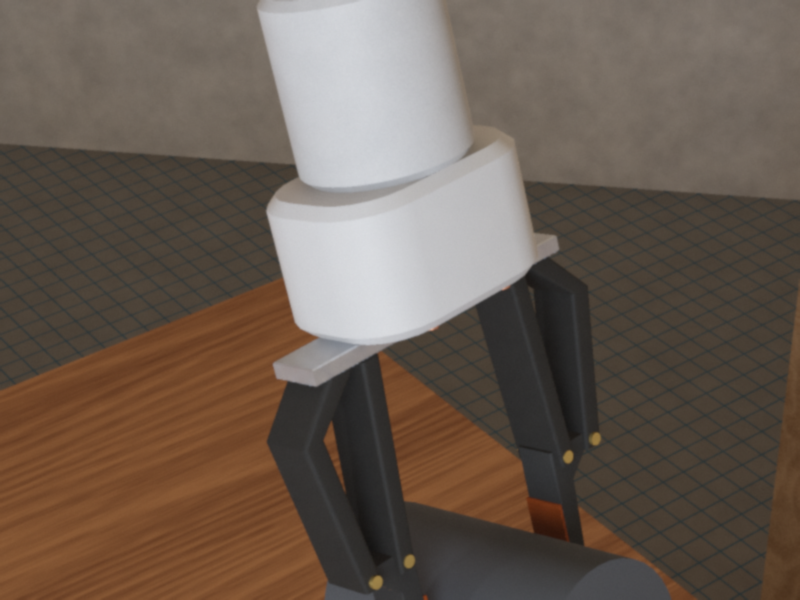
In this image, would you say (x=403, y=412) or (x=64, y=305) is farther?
(x=64, y=305)

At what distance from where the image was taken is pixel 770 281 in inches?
117.75

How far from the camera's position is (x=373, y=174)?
0.640 meters

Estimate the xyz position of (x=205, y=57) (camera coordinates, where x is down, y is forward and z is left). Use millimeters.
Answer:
(-376, 3194, 302)

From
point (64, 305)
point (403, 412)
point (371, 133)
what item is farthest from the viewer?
point (64, 305)

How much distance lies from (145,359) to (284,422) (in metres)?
0.862

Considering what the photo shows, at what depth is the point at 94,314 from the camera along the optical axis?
9.620 ft

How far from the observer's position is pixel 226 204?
10.428 feet

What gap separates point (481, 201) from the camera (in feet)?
2.156

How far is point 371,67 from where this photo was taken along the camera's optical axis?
62.8 cm

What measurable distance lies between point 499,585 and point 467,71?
249.1 centimetres

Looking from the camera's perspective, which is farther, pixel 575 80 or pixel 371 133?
pixel 575 80

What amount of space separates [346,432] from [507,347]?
0.243 feet

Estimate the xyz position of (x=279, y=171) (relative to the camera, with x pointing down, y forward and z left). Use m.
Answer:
(-0.204, 3.260, 0.191)

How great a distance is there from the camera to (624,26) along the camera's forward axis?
3058 millimetres

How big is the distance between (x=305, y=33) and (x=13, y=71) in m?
2.710

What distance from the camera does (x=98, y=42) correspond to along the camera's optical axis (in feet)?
10.524

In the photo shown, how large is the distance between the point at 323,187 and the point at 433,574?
14.7cm

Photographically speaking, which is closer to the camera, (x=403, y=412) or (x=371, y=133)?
(x=371, y=133)

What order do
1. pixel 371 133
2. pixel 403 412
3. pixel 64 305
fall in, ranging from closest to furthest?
1. pixel 371 133
2. pixel 403 412
3. pixel 64 305

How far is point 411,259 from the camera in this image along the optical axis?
25.21 inches

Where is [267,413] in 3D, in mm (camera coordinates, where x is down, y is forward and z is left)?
(80, 1449, 93)

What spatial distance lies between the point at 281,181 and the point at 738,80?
724mm
